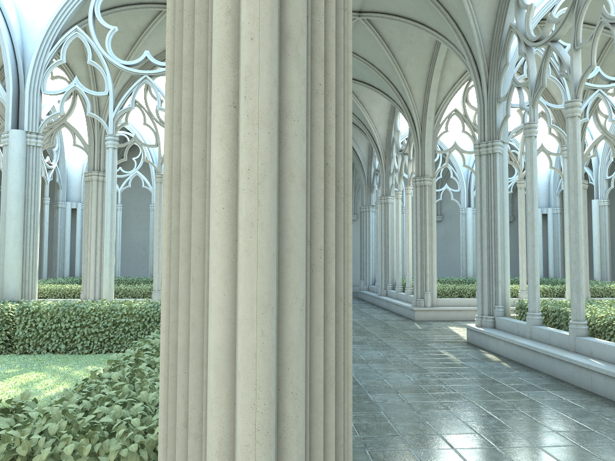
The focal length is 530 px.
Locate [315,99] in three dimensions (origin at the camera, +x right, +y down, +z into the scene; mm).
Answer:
(27, -470, 1918)

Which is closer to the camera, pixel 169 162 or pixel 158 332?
pixel 169 162

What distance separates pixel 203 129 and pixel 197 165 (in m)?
0.13

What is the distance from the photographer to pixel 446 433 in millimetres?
5178

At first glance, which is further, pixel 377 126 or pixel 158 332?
pixel 377 126

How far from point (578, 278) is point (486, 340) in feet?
9.08

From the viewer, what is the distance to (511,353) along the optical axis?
29.7 ft

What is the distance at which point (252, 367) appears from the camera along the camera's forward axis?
1661 mm

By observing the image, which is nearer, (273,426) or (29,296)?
(273,426)

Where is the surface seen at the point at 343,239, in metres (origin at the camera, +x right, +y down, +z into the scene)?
(0.13, 0.03, 1.97)

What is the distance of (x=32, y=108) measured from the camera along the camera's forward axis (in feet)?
33.0

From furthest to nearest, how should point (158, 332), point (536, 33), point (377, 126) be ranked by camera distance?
point (377, 126), point (536, 33), point (158, 332)

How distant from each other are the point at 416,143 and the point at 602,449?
11.7 m

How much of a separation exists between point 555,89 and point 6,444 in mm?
16552

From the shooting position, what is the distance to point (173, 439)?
1.88 meters

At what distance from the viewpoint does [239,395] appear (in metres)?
1.67

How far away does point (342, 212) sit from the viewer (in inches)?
77.8

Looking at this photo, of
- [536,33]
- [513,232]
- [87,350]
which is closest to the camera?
[87,350]

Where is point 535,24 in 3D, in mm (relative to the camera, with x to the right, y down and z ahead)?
(4711, -4264, 11009)

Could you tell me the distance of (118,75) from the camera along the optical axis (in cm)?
1418

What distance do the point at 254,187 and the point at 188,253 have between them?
381 millimetres

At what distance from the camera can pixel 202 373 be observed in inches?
72.2

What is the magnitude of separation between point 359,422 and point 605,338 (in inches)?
172
